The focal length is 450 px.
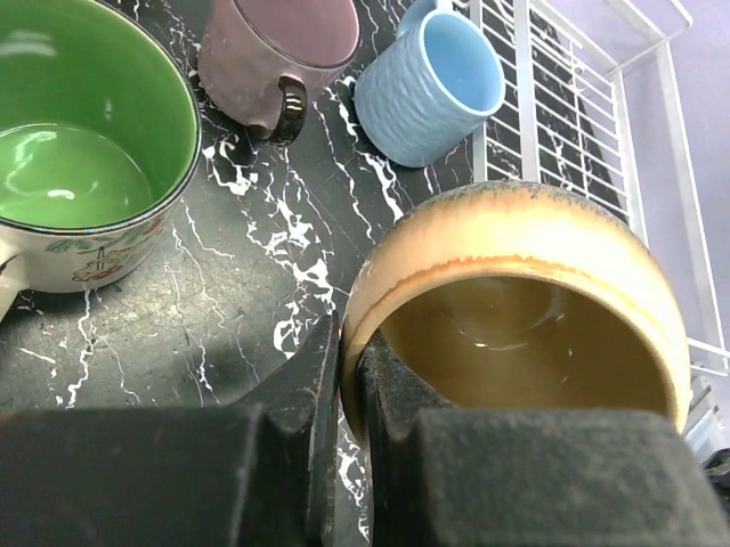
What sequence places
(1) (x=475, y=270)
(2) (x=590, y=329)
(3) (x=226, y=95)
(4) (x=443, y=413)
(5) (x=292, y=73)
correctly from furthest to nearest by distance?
1. (3) (x=226, y=95)
2. (5) (x=292, y=73)
3. (2) (x=590, y=329)
4. (1) (x=475, y=270)
5. (4) (x=443, y=413)

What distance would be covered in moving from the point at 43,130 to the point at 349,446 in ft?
0.88

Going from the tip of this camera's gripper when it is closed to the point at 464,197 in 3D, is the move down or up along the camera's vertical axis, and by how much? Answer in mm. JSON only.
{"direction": "up", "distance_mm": 41}

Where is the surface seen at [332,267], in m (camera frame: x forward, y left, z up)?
(0.338, 0.018, 0.007)

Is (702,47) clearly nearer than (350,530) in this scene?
No

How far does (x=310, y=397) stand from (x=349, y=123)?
33.1 cm

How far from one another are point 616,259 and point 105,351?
25.0 centimetres

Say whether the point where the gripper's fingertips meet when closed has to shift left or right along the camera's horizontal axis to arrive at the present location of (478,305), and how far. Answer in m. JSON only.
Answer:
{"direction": "right", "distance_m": 0.050}

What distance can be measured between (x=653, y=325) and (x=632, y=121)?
635mm

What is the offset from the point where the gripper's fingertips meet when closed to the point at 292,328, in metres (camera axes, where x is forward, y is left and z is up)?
(0.160, 0.042, -0.017)

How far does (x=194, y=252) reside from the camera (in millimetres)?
285

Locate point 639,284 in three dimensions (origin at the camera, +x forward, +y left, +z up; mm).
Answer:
(103, -65, -2)

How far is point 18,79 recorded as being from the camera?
0.20m

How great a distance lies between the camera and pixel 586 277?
0.323 ft

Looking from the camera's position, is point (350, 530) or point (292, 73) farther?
point (350, 530)

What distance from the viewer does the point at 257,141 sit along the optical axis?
0.33 m

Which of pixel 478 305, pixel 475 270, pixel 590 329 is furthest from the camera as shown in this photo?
pixel 478 305

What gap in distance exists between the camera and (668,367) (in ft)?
0.33

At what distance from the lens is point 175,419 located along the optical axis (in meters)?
0.03

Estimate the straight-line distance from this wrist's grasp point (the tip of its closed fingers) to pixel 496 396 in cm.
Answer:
6.3

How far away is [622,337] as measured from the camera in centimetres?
13.5

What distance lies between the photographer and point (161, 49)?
0.19 m

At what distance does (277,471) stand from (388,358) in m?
0.06

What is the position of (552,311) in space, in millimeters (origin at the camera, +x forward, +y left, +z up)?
(167, -74, -13)

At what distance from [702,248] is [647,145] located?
213 millimetres

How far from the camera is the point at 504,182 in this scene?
0.417ft

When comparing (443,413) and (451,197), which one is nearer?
(443,413)
